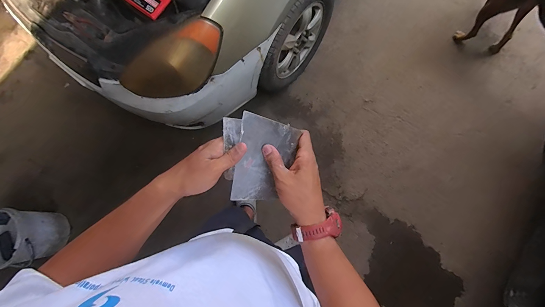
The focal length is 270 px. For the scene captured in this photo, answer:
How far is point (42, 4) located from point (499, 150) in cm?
224.3

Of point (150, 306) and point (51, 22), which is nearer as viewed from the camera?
point (150, 306)

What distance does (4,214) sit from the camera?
4.531ft

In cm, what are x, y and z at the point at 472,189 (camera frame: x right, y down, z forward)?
(102.9, 18.4, 138.8)

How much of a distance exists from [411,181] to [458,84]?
603 millimetres

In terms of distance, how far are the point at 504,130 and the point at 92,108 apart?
2467 millimetres

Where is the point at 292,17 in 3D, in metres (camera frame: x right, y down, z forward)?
(0.084, -0.577, 1.148)

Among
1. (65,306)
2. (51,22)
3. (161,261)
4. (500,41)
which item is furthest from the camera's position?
(500,41)

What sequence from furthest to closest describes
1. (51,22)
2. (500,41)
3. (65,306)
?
(500,41) → (51,22) → (65,306)

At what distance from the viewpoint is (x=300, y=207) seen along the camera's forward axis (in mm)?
396

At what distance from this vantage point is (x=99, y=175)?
164.3cm

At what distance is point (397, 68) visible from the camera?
1537 millimetres

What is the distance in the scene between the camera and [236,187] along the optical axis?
0.444 m

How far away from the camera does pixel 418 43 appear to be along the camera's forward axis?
153.7cm

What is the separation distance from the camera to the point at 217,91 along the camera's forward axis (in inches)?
44.15

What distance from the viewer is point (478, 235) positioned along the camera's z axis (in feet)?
4.268

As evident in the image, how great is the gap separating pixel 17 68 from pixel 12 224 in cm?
109.1

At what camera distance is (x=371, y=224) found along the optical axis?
145.2 cm

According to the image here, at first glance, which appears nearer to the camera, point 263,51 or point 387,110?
point 263,51

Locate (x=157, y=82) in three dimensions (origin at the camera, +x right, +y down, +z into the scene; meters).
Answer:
(-0.455, -0.278, 1.066)

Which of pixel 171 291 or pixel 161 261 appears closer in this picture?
pixel 171 291

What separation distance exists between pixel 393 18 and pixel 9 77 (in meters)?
2.495

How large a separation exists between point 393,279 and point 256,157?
135.9 cm
